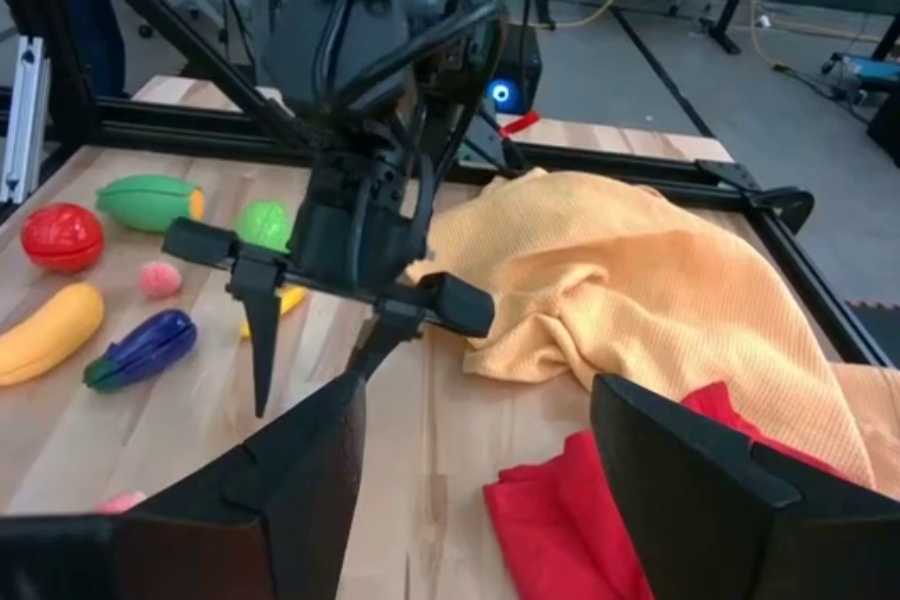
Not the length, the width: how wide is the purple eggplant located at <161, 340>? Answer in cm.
about 3.0 centimetres
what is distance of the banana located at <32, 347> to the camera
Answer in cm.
about 34.4 centimetres
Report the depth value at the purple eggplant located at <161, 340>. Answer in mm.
about 359 millimetres
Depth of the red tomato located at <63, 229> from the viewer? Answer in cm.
about 40.6 centimetres
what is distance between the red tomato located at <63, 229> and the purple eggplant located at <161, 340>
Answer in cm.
about 13.5 centimetres
